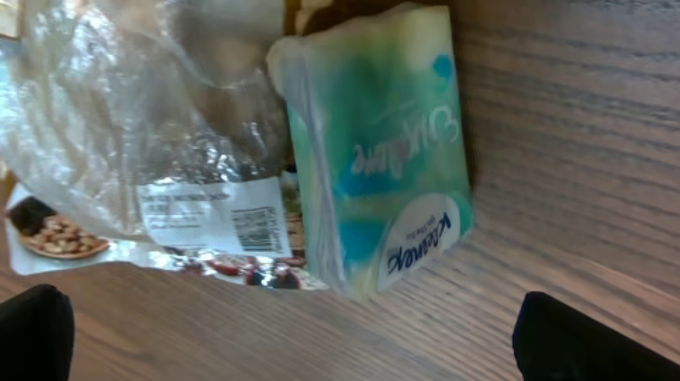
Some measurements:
<question>Where in the image do you see a tissue pack, and how far from the camera (in cm)? It may not be in the frame, in which case answer "unknown".</question>
<answer>column 379, row 151, 12.3cm</answer>
